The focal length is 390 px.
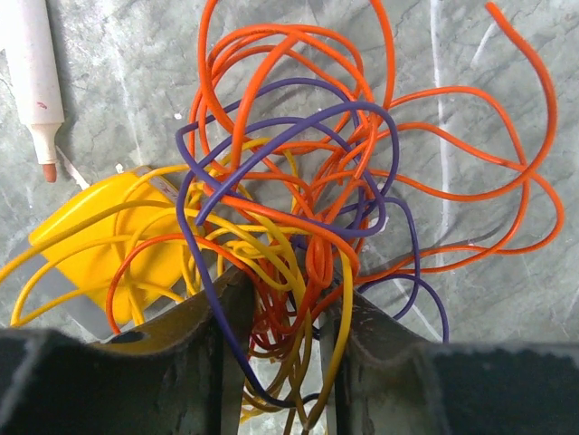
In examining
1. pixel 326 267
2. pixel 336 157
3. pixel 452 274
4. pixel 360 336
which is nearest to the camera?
pixel 360 336

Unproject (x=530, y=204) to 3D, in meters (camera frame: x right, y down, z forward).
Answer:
(0.092, -0.005, 0.145)

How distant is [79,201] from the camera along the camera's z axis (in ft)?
0.425

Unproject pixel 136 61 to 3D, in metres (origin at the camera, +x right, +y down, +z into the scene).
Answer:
(-0.050, -0.052, 0.130)

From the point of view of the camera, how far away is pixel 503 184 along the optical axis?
14.2cm

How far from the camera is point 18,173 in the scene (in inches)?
5.60

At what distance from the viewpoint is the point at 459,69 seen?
13.0cm

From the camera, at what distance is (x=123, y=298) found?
14.0 centimetres

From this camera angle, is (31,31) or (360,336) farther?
(31,31)

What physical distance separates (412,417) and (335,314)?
0.184 feet

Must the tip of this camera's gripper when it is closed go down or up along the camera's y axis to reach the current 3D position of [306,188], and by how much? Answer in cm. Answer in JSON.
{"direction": "up", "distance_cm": 2.7}

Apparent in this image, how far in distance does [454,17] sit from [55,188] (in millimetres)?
151

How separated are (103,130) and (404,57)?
106 millimetres

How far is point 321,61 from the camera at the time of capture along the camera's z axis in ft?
0.425

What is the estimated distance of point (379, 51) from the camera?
12.9cm

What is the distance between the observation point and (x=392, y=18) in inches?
4.94

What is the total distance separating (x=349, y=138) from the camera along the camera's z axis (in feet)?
0.410

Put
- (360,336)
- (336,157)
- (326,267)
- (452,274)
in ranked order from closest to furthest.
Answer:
1. (360,336)
2. (326,267)
3. (336,157)
4. (452,274)

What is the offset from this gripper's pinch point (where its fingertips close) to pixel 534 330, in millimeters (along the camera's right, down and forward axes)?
(106, 30, 13)

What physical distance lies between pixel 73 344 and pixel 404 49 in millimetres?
127

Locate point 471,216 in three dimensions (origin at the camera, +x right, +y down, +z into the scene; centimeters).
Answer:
(7.0, 0.0, 14.6)

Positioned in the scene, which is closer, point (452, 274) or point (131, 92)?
point (131, 92)

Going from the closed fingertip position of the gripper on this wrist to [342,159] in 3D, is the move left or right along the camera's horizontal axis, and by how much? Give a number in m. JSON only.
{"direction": "right", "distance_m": 0.018}

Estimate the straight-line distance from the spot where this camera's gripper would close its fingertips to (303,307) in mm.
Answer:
40

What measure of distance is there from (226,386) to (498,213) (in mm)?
116

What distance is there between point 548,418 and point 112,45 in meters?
0.145
